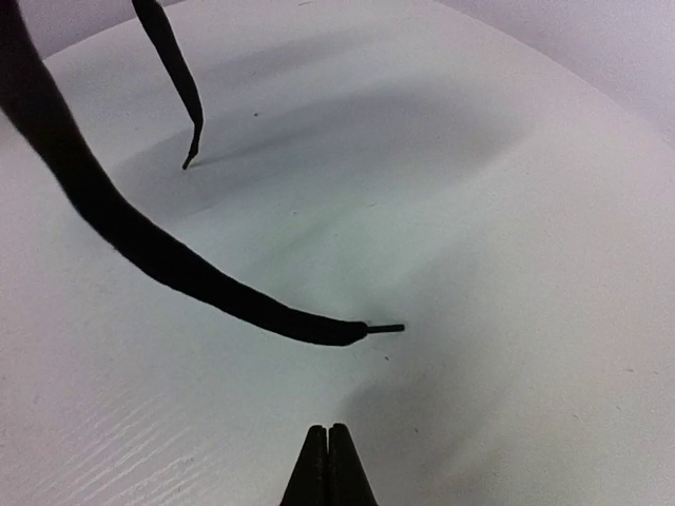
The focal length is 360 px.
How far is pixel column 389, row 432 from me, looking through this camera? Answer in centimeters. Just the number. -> 13.4
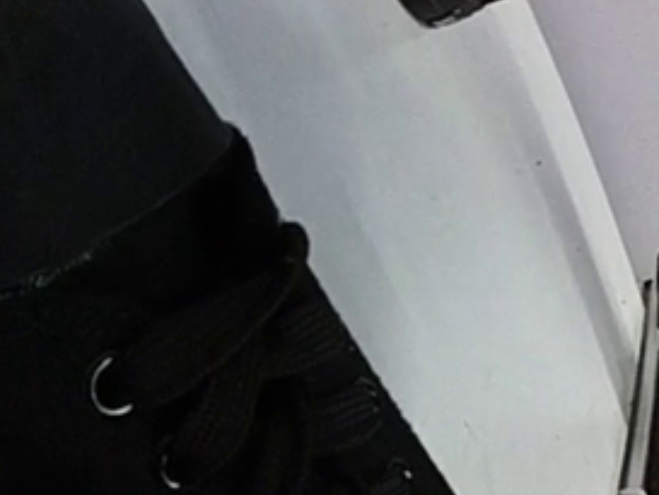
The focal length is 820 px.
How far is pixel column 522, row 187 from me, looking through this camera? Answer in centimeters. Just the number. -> 44.1
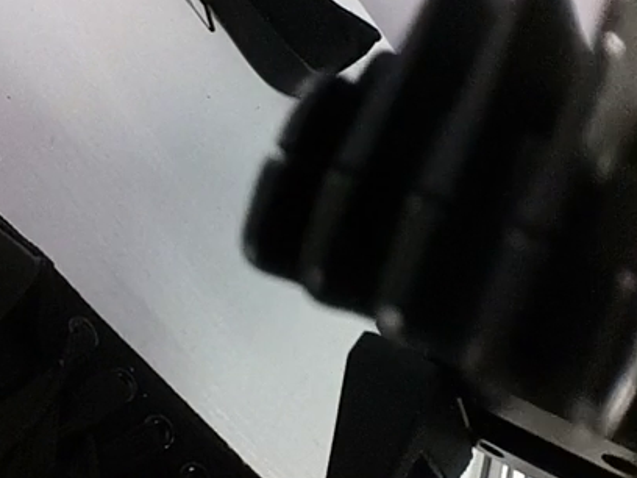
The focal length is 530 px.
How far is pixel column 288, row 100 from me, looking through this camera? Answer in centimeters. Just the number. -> 34.9
